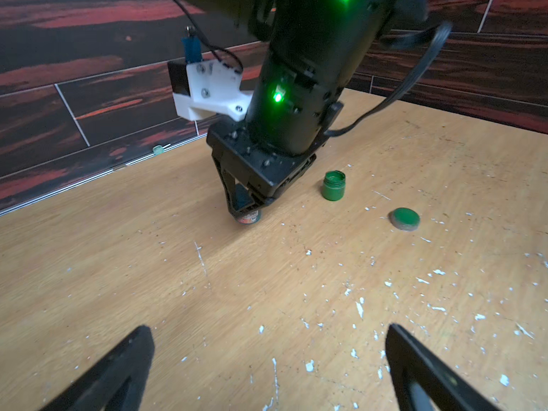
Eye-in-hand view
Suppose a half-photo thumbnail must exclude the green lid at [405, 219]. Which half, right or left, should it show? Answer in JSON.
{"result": "left"}

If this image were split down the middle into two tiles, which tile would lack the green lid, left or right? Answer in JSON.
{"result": "left"}

